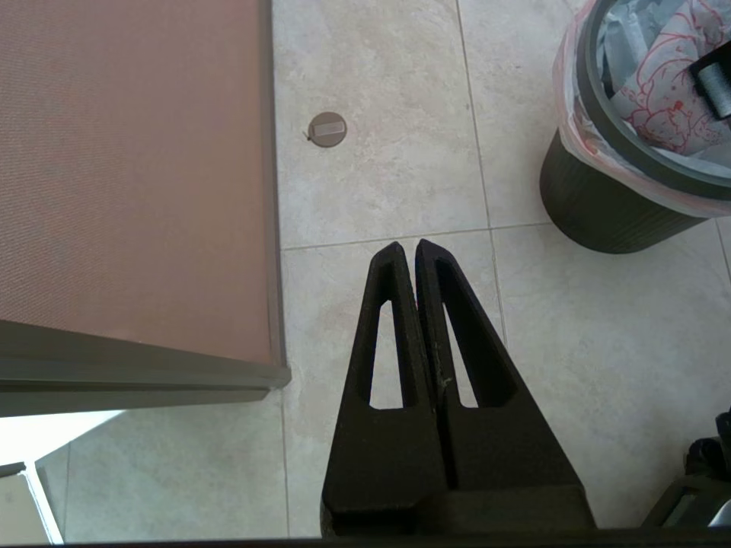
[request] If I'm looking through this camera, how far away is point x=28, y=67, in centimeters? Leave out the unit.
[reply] 24.9
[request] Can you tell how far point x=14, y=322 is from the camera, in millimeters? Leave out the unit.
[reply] 207
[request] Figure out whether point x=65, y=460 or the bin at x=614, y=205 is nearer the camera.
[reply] bin at x=614, y=205
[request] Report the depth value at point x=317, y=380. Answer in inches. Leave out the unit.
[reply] 27.0
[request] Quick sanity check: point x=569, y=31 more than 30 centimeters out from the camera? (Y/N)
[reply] Y.
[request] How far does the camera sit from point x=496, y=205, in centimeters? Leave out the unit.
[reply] 71.2
